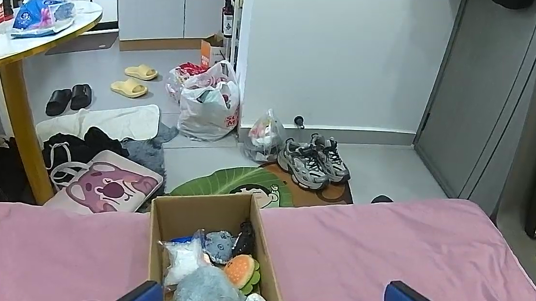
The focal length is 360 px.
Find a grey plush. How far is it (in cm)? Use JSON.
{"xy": [205, 290], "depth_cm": 40.6}
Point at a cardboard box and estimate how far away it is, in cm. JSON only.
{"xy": [175, 215], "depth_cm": 52.9}
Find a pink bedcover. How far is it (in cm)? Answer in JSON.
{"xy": [6, 266], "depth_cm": 46.3}
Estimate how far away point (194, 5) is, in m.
2.177
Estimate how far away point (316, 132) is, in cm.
162.2
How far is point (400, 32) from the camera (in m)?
1.359
